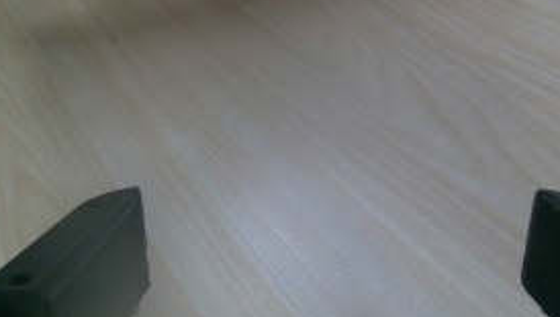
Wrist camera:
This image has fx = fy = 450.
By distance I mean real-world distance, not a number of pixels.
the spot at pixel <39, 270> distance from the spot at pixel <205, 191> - 138 mm
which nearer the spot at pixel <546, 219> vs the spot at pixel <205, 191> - the spot at pixel <546, 219>
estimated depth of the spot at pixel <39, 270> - 66 mm
